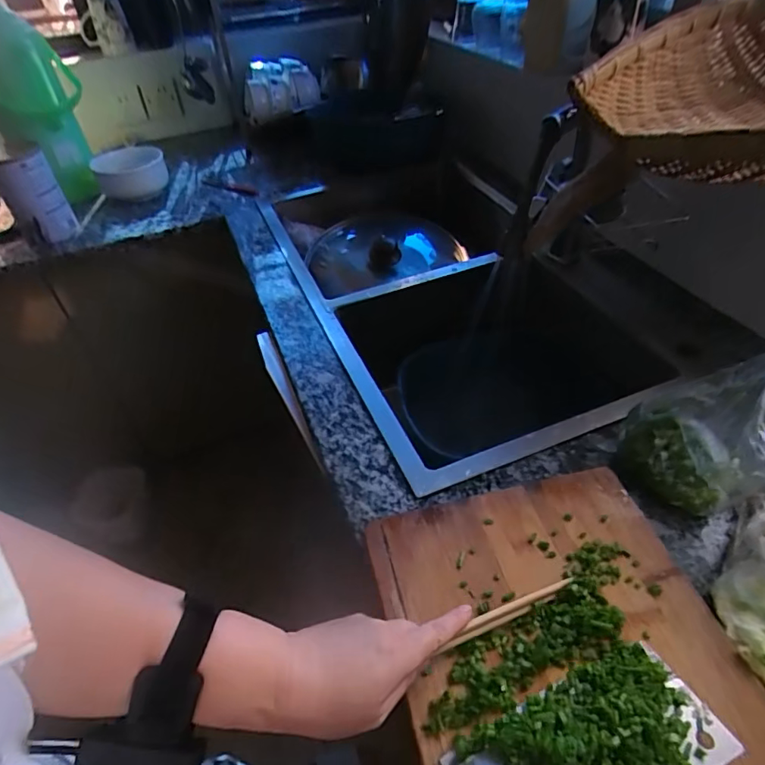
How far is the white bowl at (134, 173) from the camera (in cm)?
114.8
